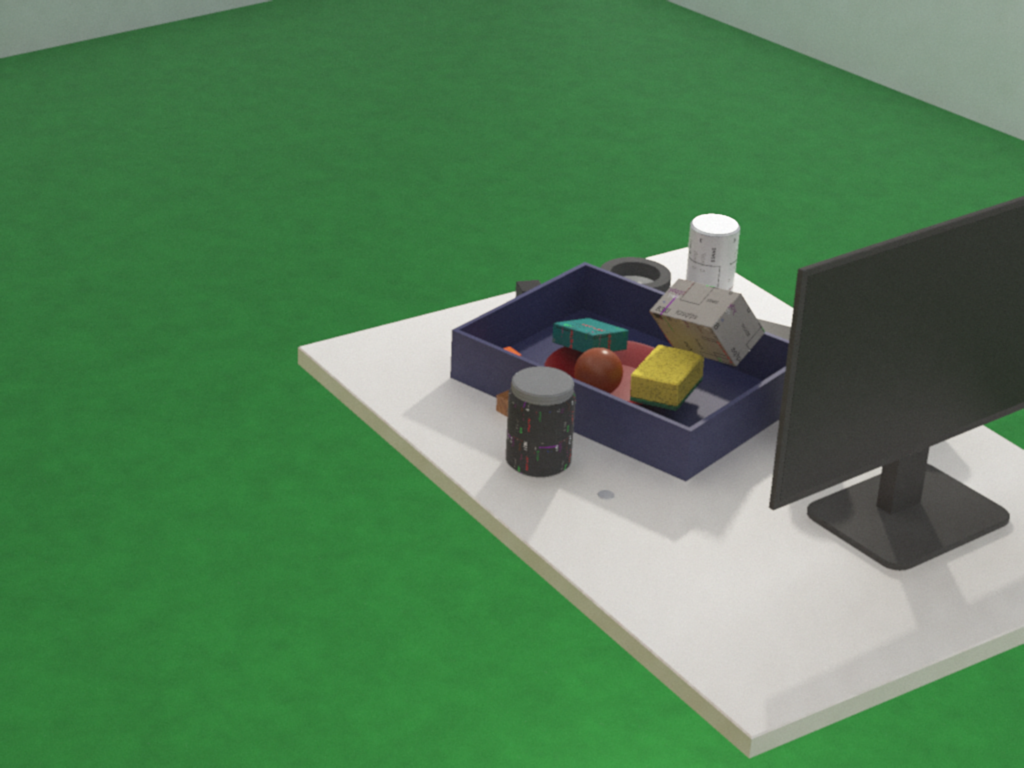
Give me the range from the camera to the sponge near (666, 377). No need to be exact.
Around 2.8 metres
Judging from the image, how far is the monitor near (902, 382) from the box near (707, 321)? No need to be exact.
Around 0.4 metres
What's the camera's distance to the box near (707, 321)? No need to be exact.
Around 2.8 metres
